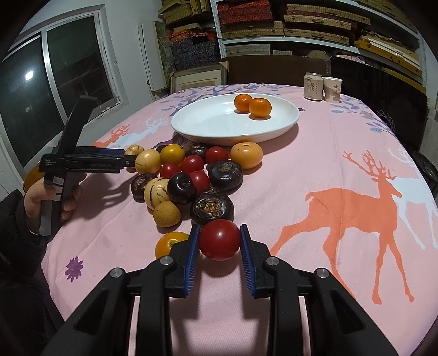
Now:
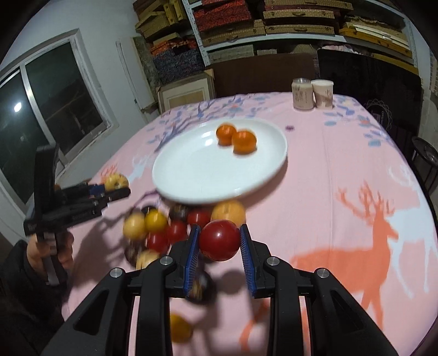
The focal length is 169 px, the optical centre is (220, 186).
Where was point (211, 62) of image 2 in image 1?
[227, 55]
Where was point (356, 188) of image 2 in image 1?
[360, 154]
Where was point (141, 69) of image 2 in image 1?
[158, 53]
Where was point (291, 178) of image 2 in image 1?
[301, 139]
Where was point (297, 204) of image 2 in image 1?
[308, 155]
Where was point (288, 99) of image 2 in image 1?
[300, 90]
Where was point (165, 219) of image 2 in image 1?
[182, 151]
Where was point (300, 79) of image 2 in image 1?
[312, 73]
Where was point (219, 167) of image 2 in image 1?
[236, 125]
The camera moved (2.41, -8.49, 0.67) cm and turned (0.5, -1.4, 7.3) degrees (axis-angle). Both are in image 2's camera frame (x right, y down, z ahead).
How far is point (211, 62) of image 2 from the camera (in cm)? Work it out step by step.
Match in image 1: (227, 55)
Lens distortion: too large to triangulate
Estimated depth ≈ 117.6 cm
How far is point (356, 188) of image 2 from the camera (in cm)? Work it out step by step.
Match in image 1: (360, 154)
Lens distortion: too large to triangulate
Estimated depth ≈ 19.3 cm
